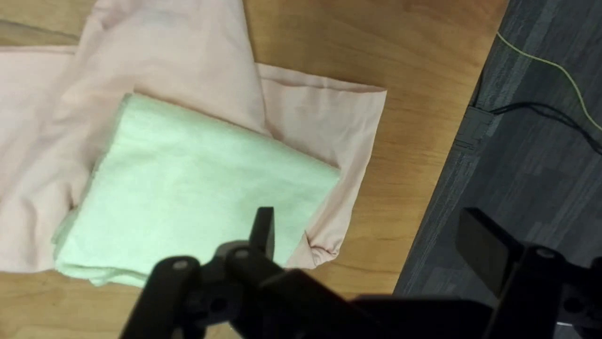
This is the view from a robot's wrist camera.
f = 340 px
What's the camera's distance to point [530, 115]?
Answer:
54 inches
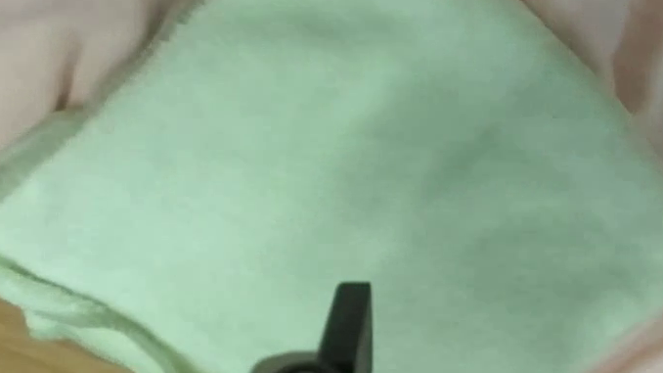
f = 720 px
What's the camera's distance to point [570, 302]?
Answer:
10 inches
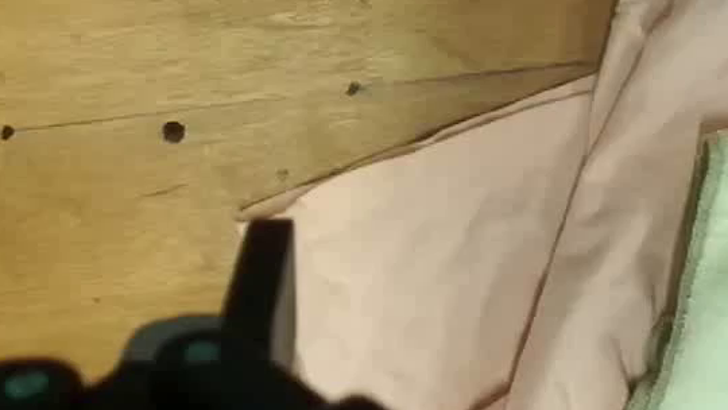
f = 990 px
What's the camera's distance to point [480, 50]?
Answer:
15 inches
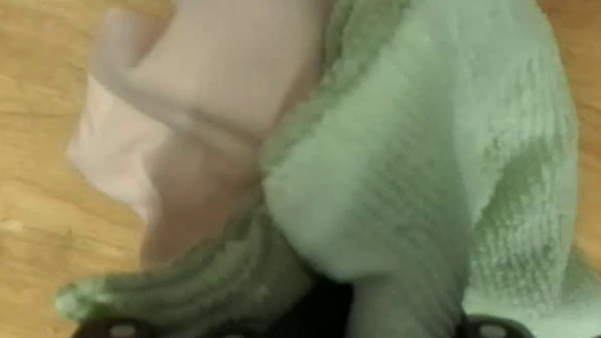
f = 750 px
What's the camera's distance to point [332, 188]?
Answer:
5 inches
